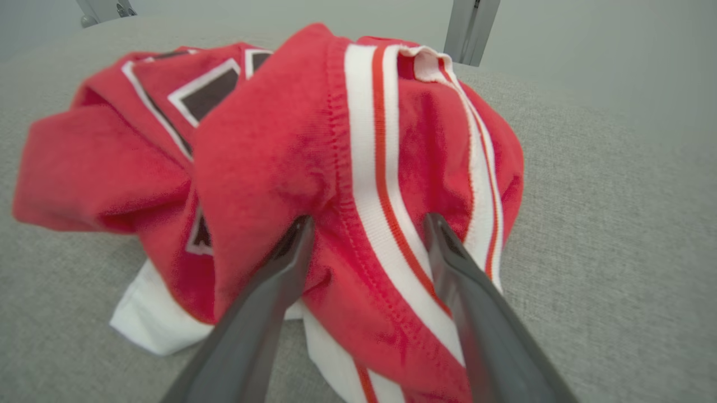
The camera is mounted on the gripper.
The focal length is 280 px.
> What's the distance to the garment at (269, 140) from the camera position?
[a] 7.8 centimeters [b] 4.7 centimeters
a
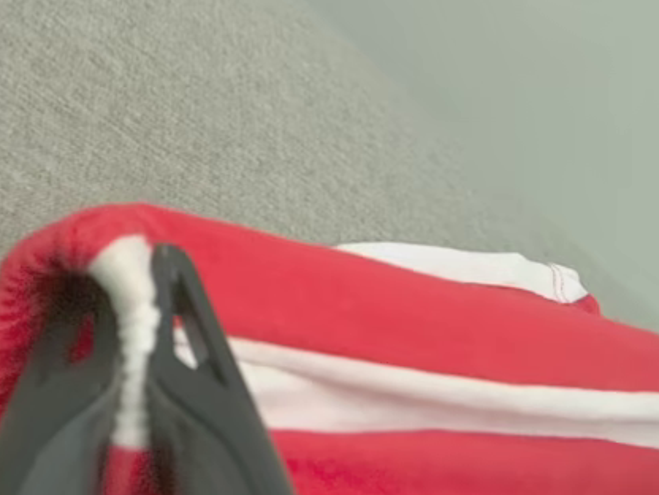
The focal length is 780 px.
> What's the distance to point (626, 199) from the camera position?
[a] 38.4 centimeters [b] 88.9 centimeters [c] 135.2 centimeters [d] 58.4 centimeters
b
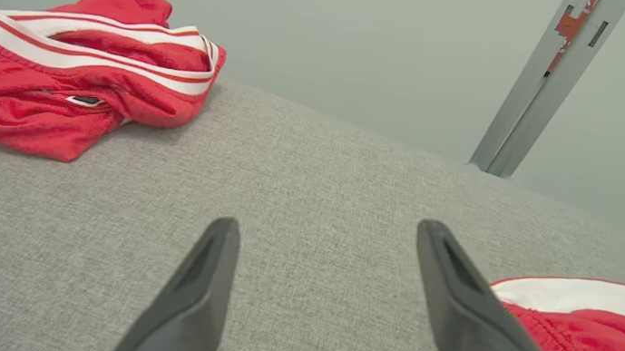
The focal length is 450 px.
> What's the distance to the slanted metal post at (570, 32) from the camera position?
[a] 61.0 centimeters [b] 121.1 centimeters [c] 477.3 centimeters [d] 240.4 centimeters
a
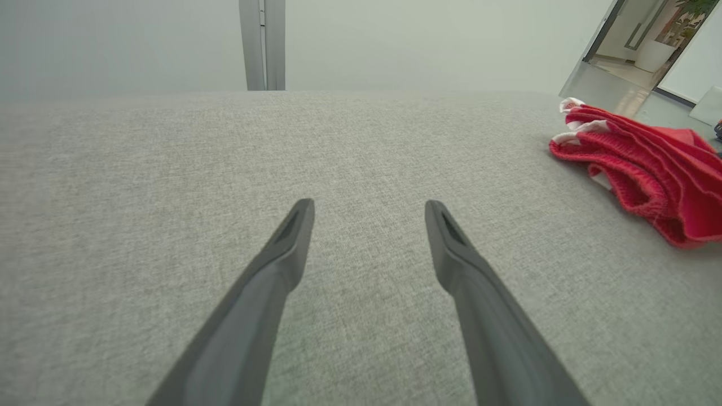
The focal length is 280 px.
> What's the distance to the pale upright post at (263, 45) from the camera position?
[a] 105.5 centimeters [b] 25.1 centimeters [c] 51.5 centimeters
c
